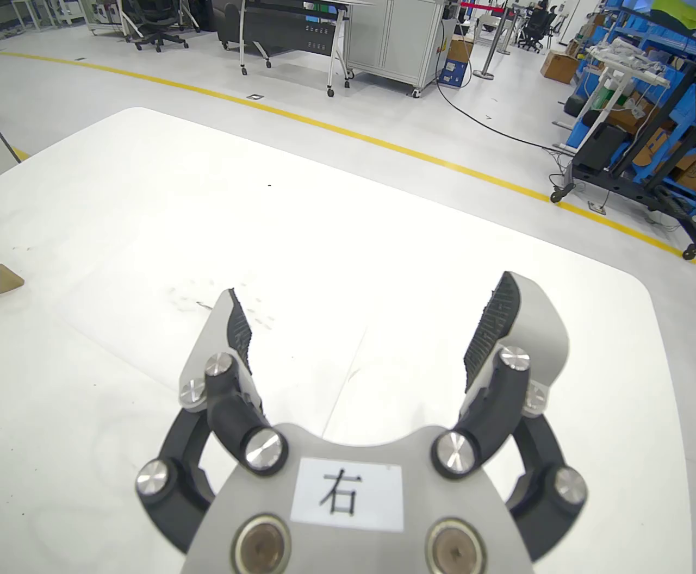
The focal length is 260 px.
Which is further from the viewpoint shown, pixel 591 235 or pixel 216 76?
pixel 216 76

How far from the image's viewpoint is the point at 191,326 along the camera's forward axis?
251 millimetres

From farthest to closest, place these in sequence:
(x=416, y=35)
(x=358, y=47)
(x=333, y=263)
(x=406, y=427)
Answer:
(x=358, y=47) → (x=416, y=35) → (x=333, y=263) → (x=406, y=427)

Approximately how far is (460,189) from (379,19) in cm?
200.6

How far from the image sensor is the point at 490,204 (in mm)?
1579

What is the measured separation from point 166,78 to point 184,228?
11.514 ft

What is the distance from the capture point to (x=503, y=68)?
3448 millimetres

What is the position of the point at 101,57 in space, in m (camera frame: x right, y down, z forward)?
(-3.355, -2.953, 3.075)

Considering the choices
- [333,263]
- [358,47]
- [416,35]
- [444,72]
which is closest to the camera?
[333,263]

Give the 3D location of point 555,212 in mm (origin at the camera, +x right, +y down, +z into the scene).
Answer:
(1304, -385, 1570)

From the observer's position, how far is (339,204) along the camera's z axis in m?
0.373

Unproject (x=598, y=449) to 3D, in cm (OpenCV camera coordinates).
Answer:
(22.6, 15.8, 21.0)

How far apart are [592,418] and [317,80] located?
10.830 ft

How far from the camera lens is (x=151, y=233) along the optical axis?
320 millimetres

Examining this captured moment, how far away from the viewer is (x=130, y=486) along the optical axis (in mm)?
176

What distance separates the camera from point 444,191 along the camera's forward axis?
162.6 centimetres

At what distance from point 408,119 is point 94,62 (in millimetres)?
4170

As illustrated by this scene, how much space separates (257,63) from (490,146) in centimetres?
281.2

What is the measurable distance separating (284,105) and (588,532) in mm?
2793

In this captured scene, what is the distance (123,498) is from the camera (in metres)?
0.171

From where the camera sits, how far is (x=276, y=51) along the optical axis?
10.468 ft

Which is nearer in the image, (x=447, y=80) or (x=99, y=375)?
(x=99, y=375)

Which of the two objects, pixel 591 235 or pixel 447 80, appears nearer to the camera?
pixel 591 235
